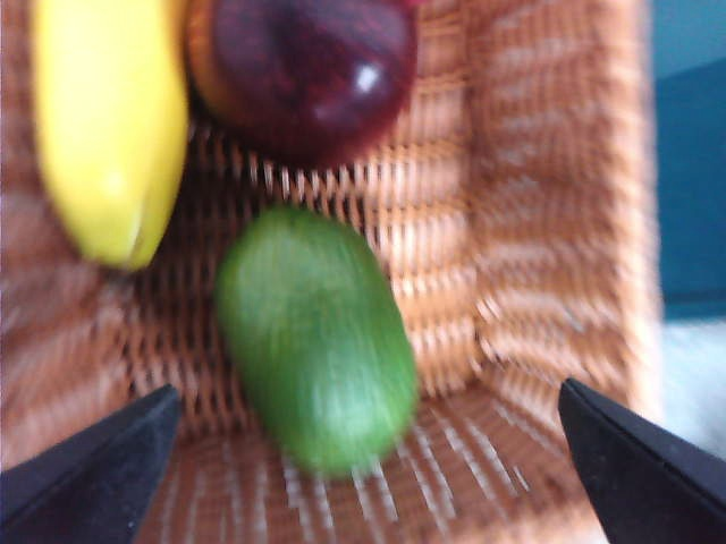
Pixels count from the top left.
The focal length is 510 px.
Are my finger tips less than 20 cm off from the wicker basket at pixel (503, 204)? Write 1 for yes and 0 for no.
1

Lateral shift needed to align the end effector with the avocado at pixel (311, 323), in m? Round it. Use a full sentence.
Measured left/right from the fingertips, the avocado at pixel (311, 323) sits 0.02 m to the left.

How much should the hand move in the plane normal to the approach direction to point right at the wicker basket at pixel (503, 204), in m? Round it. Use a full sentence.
In the end effector's frame, pointing the fingers straight at the wicker basket at pixel (503, 204) calls for a shift of 0.05 m to the right and 0.03 m up.

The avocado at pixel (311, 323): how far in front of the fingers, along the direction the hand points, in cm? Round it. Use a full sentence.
Projected onto the approach axis, the distance from the fingertips to the avocado at pixel (311, 323) comes to 2 cm.

